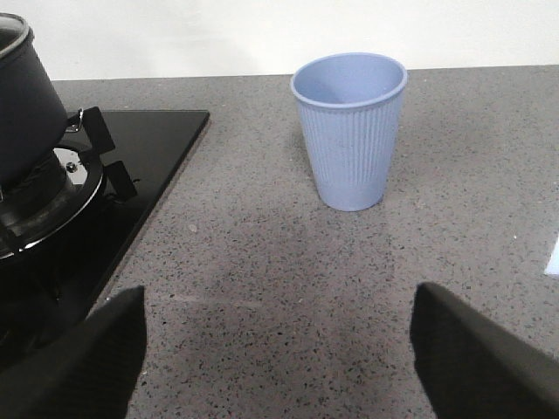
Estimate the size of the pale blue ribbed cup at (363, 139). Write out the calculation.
Actual size ≈ 11.9 cm
Edge pixels: (342, 54), (379, 200)
Size in the image = √((379 - 342)² + (200 - 54)²) = 151 px
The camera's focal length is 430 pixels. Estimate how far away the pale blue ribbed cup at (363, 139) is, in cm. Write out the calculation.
Distance = focal length · actual size / size in the image = 430 · 11.9 / 151 = 33.9 cm
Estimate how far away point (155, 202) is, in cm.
39.4
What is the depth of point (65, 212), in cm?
37.5
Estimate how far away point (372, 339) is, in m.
0.267
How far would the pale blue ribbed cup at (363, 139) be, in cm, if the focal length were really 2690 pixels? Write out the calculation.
Distance = focal length · actual size / size in the image = 2690 · 11.9 / 151 = 212.0 cm
